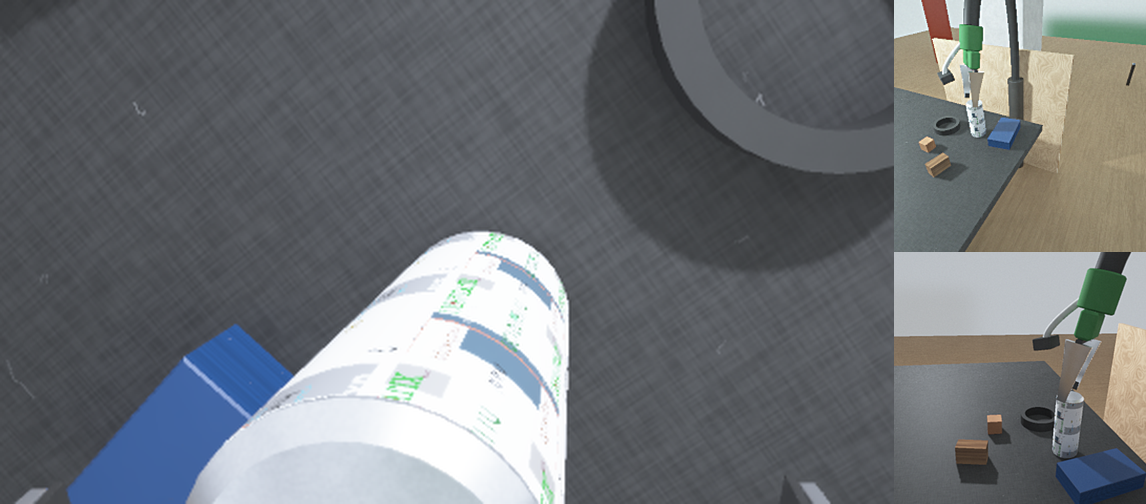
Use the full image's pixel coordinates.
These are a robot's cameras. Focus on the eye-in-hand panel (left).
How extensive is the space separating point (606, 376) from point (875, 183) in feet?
0.32

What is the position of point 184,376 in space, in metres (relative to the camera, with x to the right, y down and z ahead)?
(-0.073, 0.035, 0.207)

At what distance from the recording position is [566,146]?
0.21 m

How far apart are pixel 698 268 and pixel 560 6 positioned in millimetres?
87

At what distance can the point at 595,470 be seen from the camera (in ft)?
0.74

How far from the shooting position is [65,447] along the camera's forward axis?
259 mm

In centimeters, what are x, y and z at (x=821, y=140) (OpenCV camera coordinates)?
(9.5, -2.8, 17.2)

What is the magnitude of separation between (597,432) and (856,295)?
9.0cm

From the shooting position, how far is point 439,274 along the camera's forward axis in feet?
0.52

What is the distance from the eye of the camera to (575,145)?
20.7cm

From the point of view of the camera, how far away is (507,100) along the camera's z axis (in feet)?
0.68

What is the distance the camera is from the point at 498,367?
11.4 centimetres

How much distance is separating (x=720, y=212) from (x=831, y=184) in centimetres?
3.2

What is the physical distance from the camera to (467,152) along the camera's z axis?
0.21 metres

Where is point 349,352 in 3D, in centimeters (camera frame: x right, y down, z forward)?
(-1.5, 1.6, 11.1)

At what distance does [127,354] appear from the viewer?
0.811 ft
